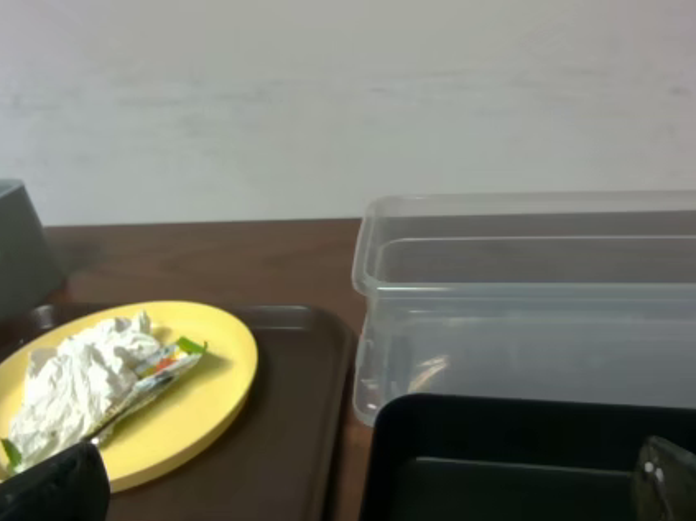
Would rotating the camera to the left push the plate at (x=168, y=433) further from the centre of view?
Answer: no
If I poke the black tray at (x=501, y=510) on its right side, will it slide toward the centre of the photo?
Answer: yes
